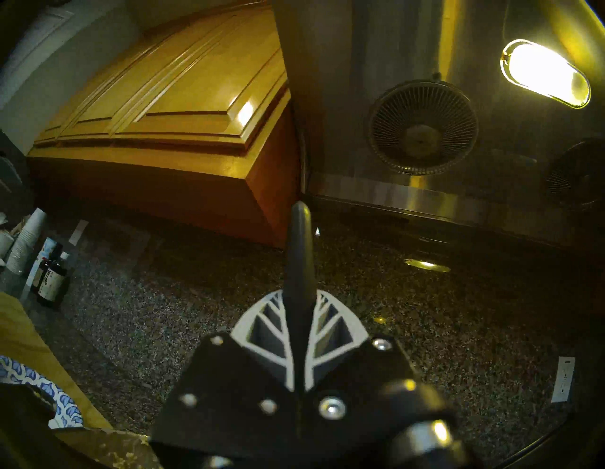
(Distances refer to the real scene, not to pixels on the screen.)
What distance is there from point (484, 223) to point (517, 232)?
88 millimetres

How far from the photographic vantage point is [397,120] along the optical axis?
40.2cm

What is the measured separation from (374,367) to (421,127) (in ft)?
1.459

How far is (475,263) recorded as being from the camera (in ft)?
1.621

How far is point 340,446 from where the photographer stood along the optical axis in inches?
1.66

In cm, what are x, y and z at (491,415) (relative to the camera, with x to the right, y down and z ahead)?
(39.0, 36.9, 34.2)

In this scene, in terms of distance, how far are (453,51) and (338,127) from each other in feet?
0.813

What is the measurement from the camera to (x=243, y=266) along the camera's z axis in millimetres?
601

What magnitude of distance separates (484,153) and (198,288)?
2.361 feet

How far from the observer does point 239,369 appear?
66 mm

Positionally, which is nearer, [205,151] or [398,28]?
[398,28]

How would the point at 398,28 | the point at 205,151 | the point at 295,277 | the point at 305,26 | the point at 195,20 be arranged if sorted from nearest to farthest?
the point at 295,277 < the point at 398,28 < the point at 305,26 < the point at 205,151 < the point at 195,20

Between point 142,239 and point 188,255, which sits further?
point 142,239

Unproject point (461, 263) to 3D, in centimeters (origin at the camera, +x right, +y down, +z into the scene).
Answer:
(38.3, 7.2, 50.1)

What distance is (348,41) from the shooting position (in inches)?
12.67

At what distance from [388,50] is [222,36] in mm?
691

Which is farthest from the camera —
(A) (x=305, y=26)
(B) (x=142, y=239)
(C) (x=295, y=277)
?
(B) (x=142, y=239)

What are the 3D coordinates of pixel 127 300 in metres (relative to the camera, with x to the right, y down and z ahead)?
(-0.499, 0.199, 0.611)

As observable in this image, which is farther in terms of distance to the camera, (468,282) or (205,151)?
(468,282)

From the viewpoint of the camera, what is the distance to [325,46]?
0.339 metres

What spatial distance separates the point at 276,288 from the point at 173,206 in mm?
350

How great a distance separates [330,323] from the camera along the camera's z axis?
9.0cm

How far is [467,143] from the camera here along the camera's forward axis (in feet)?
1.273
